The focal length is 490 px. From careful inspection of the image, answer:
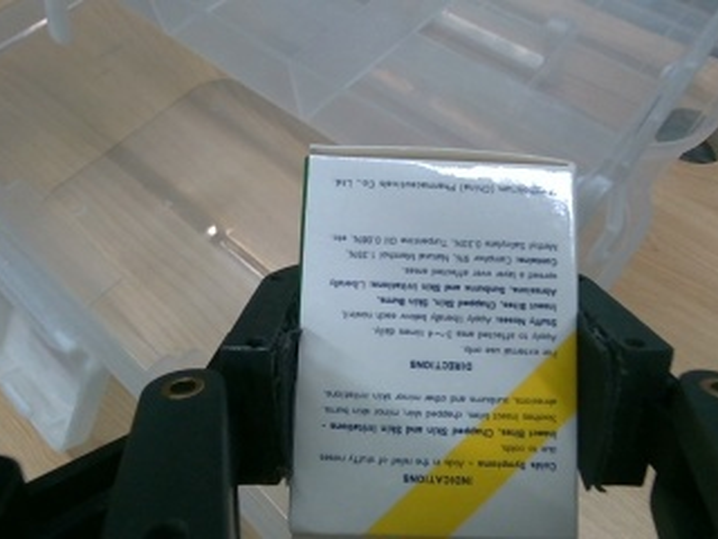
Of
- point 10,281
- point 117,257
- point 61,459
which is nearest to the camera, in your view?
point 10,281

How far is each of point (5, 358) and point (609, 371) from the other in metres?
0.24

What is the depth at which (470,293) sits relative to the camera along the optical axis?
3.29 inches

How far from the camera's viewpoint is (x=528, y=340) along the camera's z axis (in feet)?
0.27

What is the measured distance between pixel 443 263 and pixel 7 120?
1.358 feet

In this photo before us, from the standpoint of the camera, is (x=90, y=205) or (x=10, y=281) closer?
(x=10, y=281)

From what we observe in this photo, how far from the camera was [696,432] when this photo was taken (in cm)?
5.9

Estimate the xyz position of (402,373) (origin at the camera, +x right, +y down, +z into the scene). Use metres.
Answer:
(0.007, 0.018, 0.082)

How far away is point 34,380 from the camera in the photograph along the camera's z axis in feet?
0.65

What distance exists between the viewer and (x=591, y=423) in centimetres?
7.5

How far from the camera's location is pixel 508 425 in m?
0.08

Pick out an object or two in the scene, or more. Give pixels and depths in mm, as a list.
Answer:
- small white box (438, 337): 83 mm

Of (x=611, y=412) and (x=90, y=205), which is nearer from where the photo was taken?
(x=611, y=412)

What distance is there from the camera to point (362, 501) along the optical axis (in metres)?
0.08

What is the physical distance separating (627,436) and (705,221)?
11.10 inches

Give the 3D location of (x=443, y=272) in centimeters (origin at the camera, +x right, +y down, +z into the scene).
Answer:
(1.5, 0.1, 8.4)

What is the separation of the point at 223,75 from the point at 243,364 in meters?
0.36

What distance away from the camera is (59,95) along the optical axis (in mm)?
382
